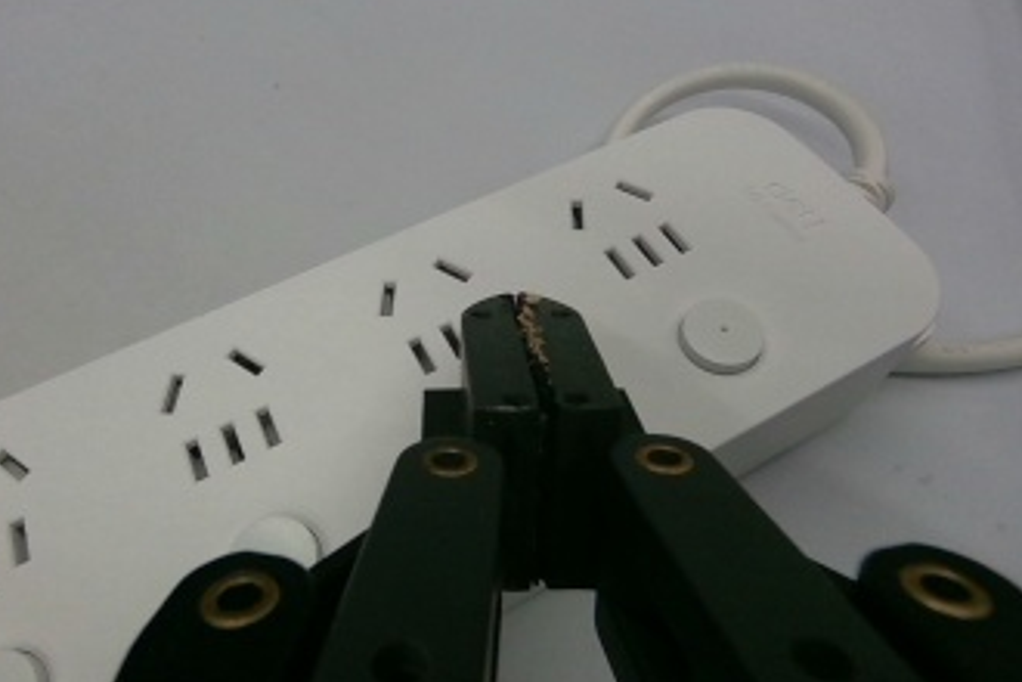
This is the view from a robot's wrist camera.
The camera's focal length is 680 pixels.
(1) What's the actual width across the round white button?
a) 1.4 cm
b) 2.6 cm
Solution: a) 1.4 cm
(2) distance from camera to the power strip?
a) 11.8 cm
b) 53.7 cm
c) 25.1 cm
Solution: a) 11.8 cm
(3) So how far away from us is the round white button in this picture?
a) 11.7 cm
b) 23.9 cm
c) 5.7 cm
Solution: a) 11.7 cm
